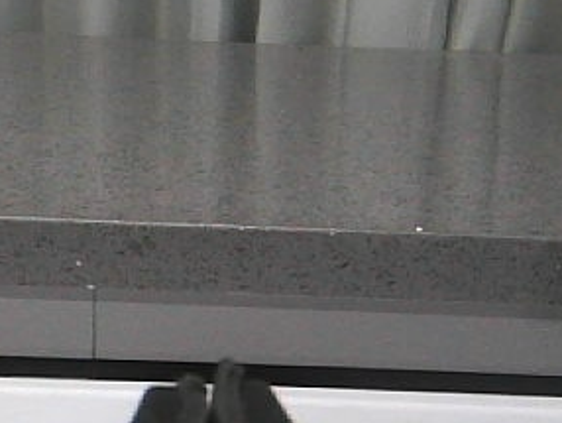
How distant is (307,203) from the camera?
557 mm

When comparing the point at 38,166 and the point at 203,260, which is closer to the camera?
the point at 203,260

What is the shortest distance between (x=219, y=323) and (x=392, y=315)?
0.319ft

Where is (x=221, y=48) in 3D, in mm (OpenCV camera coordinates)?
(-66, -180, 1062)

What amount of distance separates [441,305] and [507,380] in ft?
0.232

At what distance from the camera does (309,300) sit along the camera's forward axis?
0.534 m

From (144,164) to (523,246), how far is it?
0.238 m

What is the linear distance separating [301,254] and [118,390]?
0.127 meters

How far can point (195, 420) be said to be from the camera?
11.2 cm

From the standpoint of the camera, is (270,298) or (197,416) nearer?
(197,416)

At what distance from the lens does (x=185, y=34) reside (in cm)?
112.4

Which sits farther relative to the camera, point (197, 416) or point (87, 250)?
point (87, 250)

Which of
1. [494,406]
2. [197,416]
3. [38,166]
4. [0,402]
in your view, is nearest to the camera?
[197,416]

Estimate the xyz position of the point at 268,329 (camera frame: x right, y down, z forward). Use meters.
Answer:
(-0.007, 0.067, 0.545)

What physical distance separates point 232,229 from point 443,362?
0.150m

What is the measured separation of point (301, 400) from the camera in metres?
0.533

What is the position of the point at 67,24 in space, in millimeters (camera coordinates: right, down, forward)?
(-248, -218, 1111)

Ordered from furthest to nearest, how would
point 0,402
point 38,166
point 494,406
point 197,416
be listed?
1. point 38,166
2. point 494,406
3. point 0,402
4. point 197,416

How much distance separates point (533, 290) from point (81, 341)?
0.251 m

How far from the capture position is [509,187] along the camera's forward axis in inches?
24.11

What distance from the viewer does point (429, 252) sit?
52.1 cm

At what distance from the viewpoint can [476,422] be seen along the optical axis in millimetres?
527

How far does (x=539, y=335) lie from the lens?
0.553 meters
